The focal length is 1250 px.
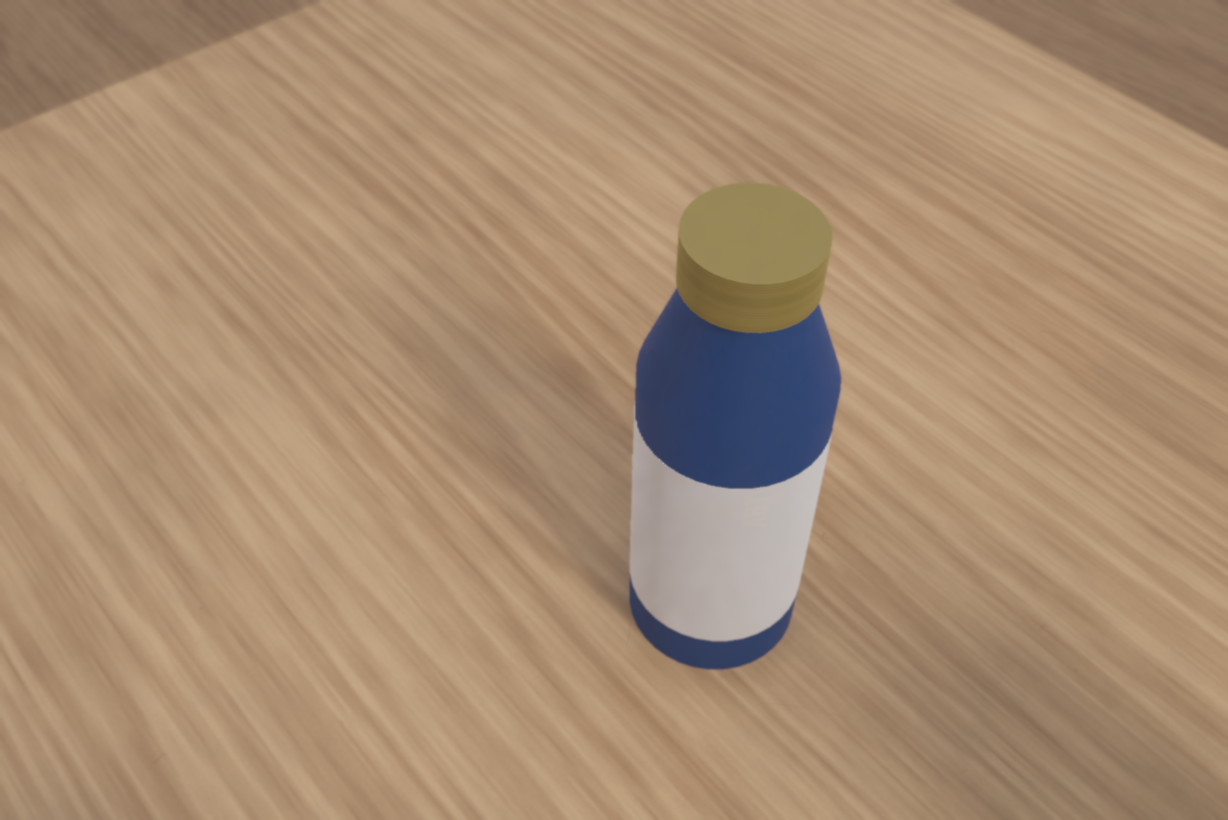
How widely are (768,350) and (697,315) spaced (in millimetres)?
16

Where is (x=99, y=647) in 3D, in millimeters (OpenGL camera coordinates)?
(-137, -63, -332)

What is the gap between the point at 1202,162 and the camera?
0.470 meters

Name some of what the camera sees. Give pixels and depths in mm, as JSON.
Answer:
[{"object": "bottle", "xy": [732, 427], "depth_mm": 257}]

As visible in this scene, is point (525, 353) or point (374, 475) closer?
point (374, 475)

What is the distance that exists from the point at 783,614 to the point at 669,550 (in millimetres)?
45

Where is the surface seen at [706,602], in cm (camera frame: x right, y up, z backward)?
(2.3, -4.7, -30.4)

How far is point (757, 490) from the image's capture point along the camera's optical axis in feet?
0.885

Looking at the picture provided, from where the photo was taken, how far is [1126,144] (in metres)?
0.477

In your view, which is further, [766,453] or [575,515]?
[575,515]

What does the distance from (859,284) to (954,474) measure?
8.4 centimetres

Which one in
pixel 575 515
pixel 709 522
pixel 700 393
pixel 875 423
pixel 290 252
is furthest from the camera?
pixel 290 252

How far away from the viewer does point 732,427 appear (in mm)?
257

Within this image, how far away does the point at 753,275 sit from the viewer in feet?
0.772

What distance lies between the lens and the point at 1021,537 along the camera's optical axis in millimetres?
357

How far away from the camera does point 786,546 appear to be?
0.962 feet

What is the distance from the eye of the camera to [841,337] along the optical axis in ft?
1.341

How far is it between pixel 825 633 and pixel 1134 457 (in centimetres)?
11.7
